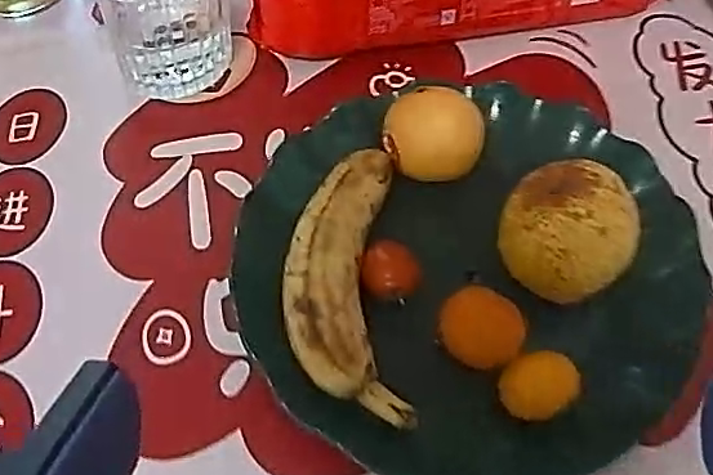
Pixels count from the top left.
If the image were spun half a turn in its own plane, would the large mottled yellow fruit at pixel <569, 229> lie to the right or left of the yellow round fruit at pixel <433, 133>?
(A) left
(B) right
A
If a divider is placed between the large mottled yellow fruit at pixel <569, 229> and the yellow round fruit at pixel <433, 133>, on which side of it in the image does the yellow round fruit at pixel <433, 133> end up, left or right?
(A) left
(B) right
A
